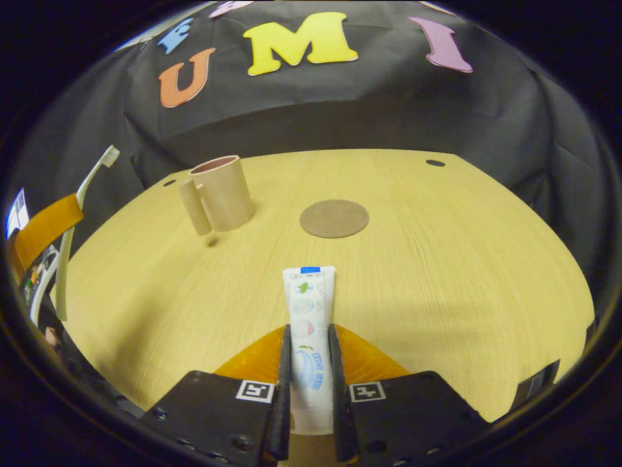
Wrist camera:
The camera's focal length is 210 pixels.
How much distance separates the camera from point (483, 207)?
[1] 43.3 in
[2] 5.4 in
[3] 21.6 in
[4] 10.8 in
4
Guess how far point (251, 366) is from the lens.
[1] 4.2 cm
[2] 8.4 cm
2
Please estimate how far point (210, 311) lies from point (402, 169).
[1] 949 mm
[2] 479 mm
2
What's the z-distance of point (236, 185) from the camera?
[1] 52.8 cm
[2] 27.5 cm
2
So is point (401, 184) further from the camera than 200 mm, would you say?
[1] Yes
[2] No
1
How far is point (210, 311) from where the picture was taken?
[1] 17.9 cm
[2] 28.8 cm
1
